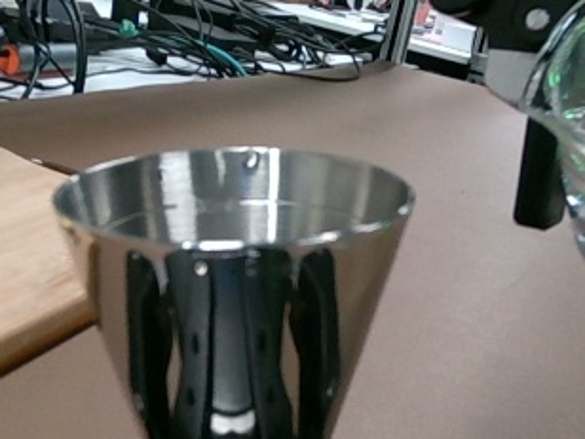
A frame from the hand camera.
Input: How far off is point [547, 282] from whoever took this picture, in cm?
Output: 49.1 cm
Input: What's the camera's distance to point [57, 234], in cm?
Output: 37.5 cm
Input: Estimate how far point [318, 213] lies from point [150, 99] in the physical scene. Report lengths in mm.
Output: 671 mm
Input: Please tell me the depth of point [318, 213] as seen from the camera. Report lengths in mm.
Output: 111 mm
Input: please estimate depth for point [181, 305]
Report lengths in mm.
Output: 81 mm
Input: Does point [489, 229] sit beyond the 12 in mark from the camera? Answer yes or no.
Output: Yes
